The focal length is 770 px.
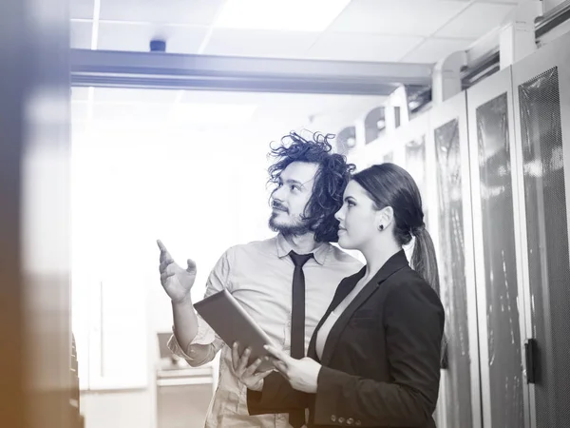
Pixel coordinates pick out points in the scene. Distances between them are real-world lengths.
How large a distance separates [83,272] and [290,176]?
0.76m

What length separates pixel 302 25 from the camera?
3.76 meters

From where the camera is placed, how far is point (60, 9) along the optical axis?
238 centimetres

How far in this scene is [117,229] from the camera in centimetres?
259

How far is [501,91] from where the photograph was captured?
266 cm

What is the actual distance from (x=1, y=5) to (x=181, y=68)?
754 mm

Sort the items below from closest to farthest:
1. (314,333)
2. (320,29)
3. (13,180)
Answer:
(13,180), (314,333), (320,29)

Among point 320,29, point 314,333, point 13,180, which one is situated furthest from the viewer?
point 320,29

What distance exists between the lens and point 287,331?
2.48m

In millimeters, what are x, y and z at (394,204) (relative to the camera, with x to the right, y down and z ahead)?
(358, -29, 2502)

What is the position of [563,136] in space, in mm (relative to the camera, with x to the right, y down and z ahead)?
(871, -242, 2396)

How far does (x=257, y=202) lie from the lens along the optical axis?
260 centimetres

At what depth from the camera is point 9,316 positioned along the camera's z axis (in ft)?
6.70

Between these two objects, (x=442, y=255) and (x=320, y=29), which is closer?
(x=442, y=255)

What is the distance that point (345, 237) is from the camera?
8.28 feet

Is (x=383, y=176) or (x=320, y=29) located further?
(x=320, y=29)

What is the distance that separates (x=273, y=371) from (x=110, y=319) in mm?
577

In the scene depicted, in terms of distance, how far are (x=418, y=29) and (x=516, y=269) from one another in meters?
1.67

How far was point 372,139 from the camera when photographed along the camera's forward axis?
2.79m

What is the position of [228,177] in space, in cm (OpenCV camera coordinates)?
(-19, -13, 264)

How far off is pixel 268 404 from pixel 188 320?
0.37 meters

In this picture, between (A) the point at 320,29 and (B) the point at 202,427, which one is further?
(A) the point at 320,29

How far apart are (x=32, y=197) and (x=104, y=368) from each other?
0.68m
